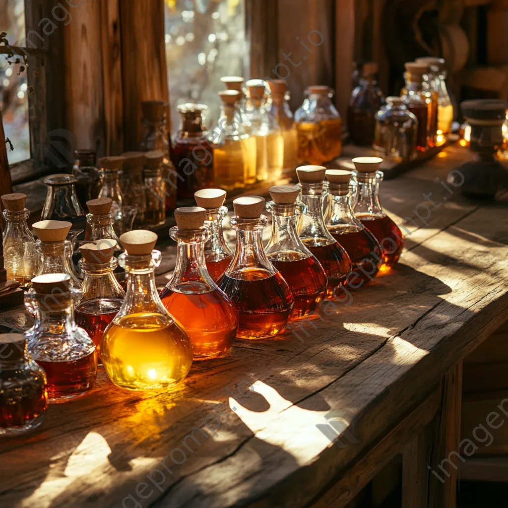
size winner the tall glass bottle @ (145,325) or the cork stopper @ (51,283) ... the tall glass bottle
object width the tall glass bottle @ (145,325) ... 7.3 centimetres
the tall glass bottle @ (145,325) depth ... 121.5 centimetres
